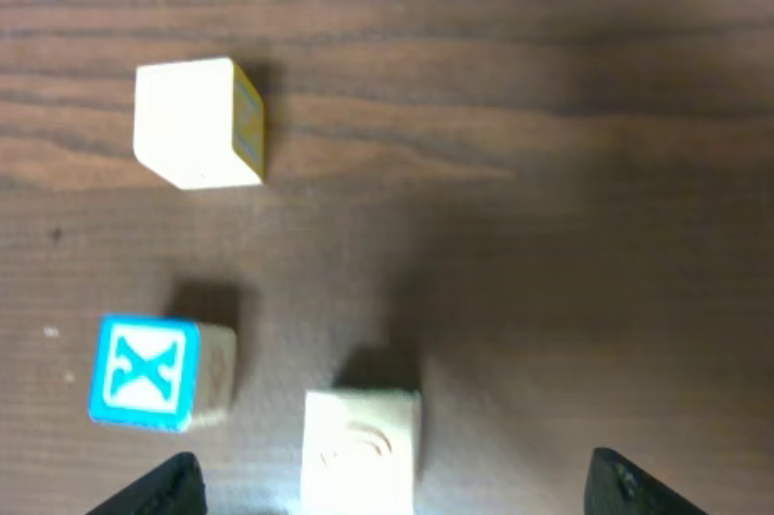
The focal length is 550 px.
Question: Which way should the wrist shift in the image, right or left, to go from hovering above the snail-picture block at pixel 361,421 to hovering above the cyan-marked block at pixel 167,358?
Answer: left

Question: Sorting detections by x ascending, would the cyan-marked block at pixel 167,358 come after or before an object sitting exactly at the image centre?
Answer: before

